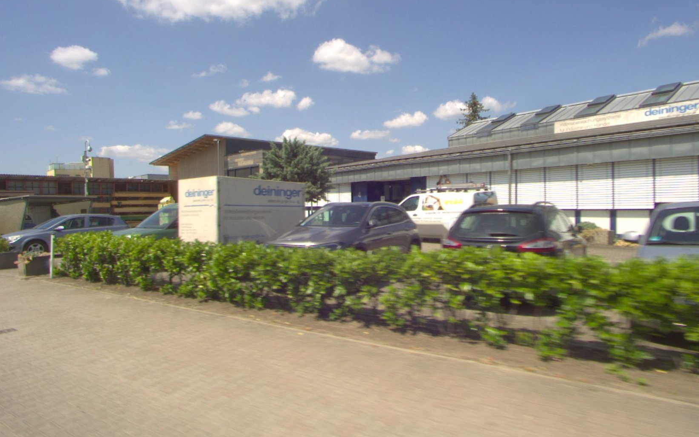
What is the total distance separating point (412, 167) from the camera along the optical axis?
19.6 metres

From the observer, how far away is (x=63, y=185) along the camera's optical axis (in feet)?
160

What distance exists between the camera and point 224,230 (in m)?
8.70

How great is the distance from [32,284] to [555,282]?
9.90 meters

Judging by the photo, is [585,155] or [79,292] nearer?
[79,292]

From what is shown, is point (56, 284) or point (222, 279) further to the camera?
point (56, 284)

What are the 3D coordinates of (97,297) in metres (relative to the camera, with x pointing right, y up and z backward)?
(-4.38, -1.33, -7.53)

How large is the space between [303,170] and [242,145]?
29811mm

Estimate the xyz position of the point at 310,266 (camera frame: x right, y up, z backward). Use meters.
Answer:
(-0.50, -0.59, -5.45)

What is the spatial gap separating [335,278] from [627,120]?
2018 cm

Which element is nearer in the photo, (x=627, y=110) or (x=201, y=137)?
(x=627, y=110)

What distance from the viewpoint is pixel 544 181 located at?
49.1 ft

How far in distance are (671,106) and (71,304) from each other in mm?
22787

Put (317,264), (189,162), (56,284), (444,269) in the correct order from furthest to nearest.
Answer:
(189,162), (56,284), (317,264), (444,269)

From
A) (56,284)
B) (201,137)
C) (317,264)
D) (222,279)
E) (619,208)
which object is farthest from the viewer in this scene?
(201,137)

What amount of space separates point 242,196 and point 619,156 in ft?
37.7

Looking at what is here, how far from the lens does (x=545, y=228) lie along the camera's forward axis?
5.56m

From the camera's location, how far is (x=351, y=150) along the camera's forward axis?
58.4 meters

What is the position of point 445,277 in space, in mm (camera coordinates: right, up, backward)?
(1058, -628, -4600)

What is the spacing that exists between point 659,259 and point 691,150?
966 cm

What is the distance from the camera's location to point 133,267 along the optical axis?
8082mm

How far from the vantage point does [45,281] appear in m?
9.53

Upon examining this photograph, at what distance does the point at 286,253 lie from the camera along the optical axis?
6.02 meters
